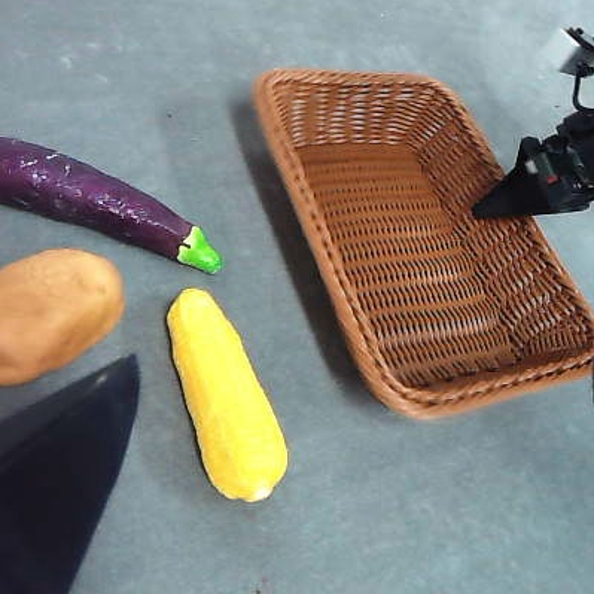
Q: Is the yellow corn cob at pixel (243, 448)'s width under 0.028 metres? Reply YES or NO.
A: NO
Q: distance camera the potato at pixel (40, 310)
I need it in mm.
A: 345 millimetres
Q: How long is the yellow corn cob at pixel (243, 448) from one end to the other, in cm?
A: 13.1 centimetres
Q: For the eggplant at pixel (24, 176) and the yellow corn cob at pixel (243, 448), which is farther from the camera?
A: the eggplant
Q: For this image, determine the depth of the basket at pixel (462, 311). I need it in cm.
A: 51.8 centimetres
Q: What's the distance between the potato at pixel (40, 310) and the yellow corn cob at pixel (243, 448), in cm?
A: 12.5 centimetres
